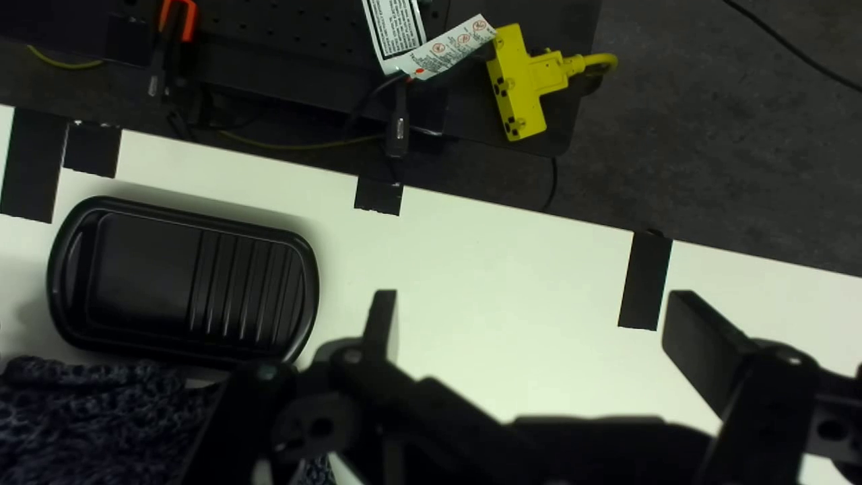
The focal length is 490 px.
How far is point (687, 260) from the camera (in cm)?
58.7
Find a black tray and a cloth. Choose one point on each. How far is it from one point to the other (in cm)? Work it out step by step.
Black tray: at (180, 287), depth ~ 52.0 cm
Cloth: at (100, 422), depth ~ 42.3 cm
Gap in the image plane ~ 10.8 cm
Depth gap = 52.0 - 42.3 = 9.7 cm
Straight-line distance = sqrt(gap in the image plane**2 + depth gap**2) = sqrt(10.8**2 + 9.7**2) = 14.5 cm
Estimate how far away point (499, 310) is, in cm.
56.6
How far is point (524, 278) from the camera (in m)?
0.566
